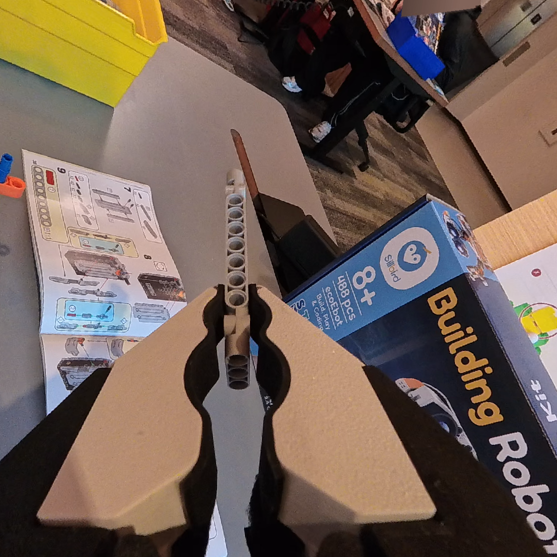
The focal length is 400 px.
Let me know how far beyond the spot at pixel (110, 504) the open instruction booklet at (96, 249) sits along the viewing direction.
A: 1306mm B: 130mm C: 606mm D: 281mm
Answer:
D
How far away from the viewer does the grey beam at (235, 239) sit?
A: 151mm B: 472mm C: 85mm D: 267mm
Answer:
A
Give an estimate of the distance between the grey beam at (235, 239) and the open instruction booklet at (96, 249).
A: 1862mm B: 936mm C: 237mm D: 471mm
Answer:
C
Distance between the spot at pixel (90, 280) and the spot at pixel (544, 277) please
A: 235mm B: 374mm
Answer:
B
Which one is less deep in the scene, the spot at pixel (365, 299) or the spot at pixel (86, 18)?
A: the spot at pixel (86, 18) B: the spot at pixel (365, 299)
Answer:
B
Pick the farther one: the spot at pixel (90, 280) or the spot at pixel (362, 455).
A: the spot at pixel (362, 455) B: the spot at pixel (90, 280)
Answer:
B
How far away from the viewer does the spot at pixel (544, 277) sit?
A: 182mm B: 707mm C: 359mm
Answer:
C
What's the z-distance of the spot at pixel (251, 488) from the camera?
A: 208mm B: 543mm C: 336mm
Answer:
C
